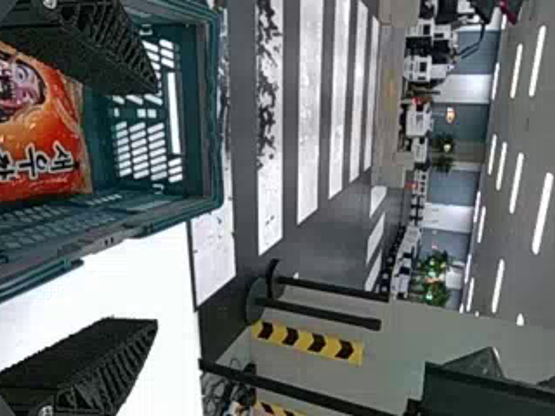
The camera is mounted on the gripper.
> What depth does the camera see the spot at (319, 99) at? [centimeters] No need to be exact. Number only.
348
> Range to the spot at (89, 264)? [centimeters] No need to be exact. Number only.
47
> Give the range difference of the spot at (429, 172) relative to the spot at (484, 394). [centimeters] No need to be exact. Number only.
1255
> Estimate how far from the lens the spot at (342, 68) is. [centimeters] No need to be exact. Number only.
408
